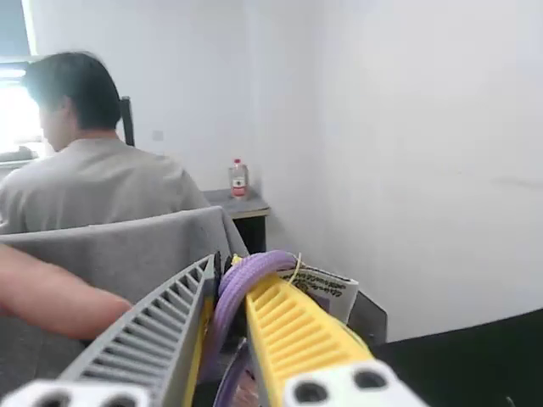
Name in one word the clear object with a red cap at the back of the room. Bottle
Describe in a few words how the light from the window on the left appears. Very bright and overexposed.
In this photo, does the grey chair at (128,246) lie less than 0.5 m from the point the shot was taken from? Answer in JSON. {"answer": false}
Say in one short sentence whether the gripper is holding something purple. Yes, a purple cord-like object is between its jaws.
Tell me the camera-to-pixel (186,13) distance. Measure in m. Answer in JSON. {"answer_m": 2.03}
